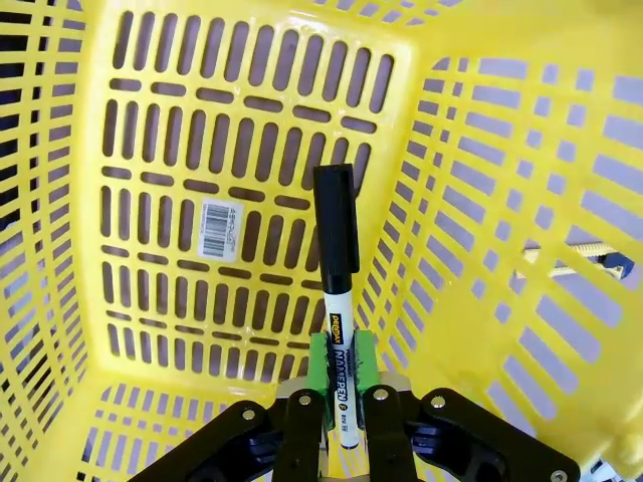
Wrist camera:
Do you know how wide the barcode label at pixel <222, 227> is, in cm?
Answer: 2.3cm
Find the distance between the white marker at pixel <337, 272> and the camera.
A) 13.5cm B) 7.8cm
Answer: A) 13.5cm
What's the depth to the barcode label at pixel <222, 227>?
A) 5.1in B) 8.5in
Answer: B) 8.5in
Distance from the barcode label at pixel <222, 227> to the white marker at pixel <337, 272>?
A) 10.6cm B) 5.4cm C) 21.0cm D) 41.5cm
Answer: A) 10.6cm
